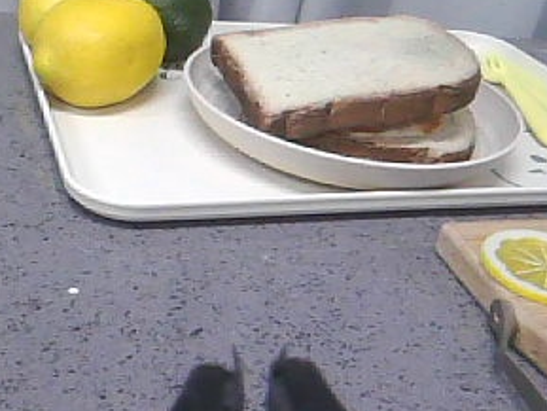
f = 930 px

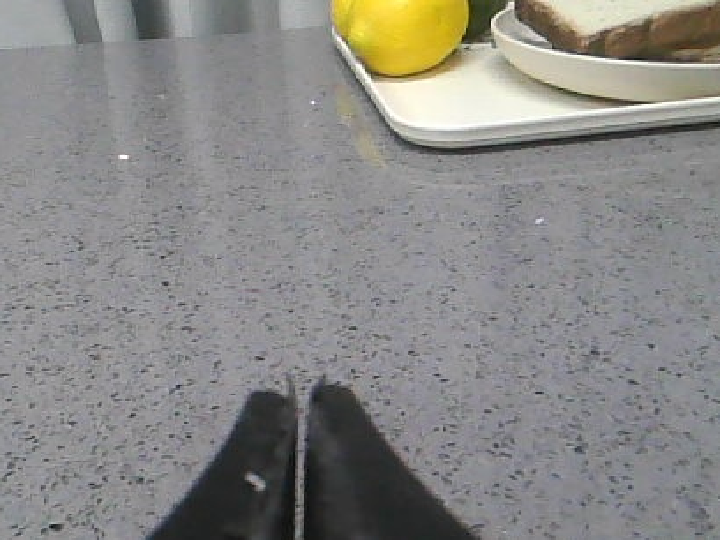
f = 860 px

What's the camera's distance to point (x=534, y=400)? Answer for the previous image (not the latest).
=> 344 millimetres.
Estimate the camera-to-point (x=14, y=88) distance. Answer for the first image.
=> 547 millimetres.
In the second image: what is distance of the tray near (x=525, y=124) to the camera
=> 414 millimetres.
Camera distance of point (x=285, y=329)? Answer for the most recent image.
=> 280 millimetres.
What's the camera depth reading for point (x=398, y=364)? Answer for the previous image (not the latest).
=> 363 millimetres.
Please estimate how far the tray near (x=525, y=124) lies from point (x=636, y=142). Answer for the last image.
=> 56 millimetres.
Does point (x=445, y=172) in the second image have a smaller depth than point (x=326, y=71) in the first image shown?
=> Yes.
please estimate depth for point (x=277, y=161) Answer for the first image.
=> 479 millimetres.
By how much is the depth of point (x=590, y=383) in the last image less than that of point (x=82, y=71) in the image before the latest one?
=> 255 millimetres.
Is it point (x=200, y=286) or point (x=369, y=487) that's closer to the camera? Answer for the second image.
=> Point (x=369, y=487).
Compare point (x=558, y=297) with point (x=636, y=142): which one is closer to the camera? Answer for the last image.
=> Point (x=558, y=297).
